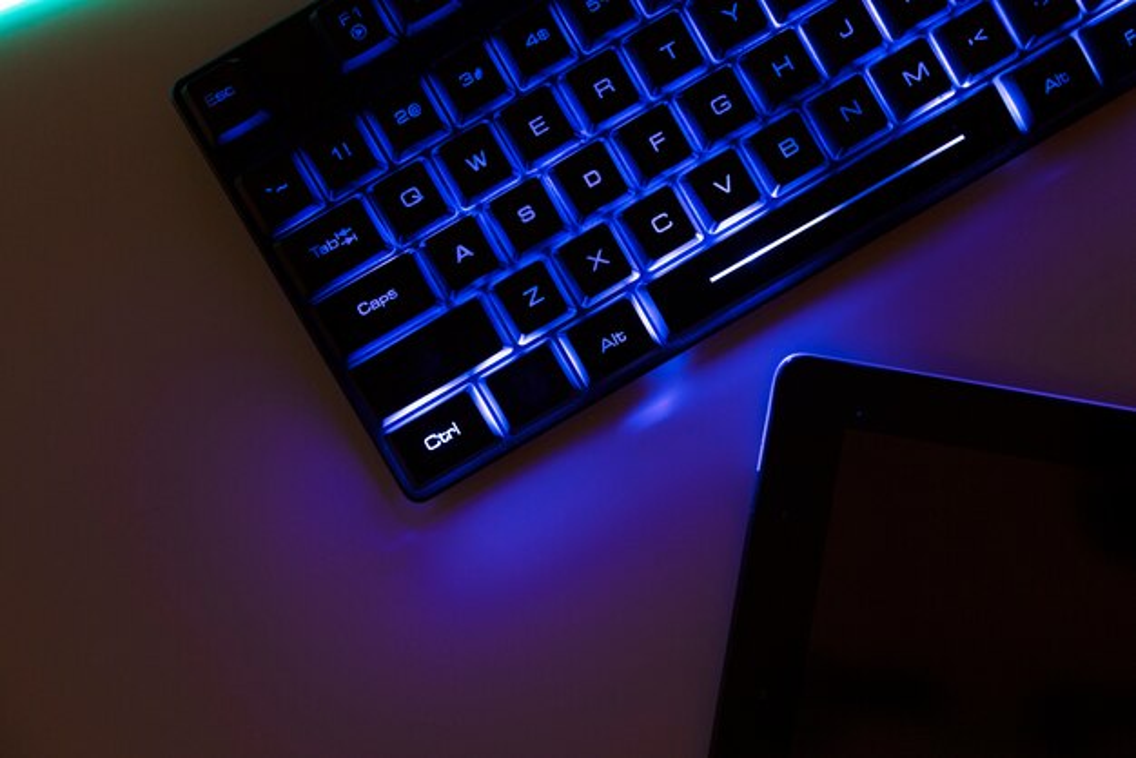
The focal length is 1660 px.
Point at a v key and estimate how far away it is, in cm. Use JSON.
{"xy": [723, 187], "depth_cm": 43.3}
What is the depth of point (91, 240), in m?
0.457
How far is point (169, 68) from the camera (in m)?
0.458
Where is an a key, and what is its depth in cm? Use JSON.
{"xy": [427, 358], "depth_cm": 43.4}
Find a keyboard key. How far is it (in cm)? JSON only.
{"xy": [835, 214], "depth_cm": 43.6}
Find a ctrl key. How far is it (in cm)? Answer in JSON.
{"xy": [441, 441], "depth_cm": 43.5}
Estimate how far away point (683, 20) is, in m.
0.433
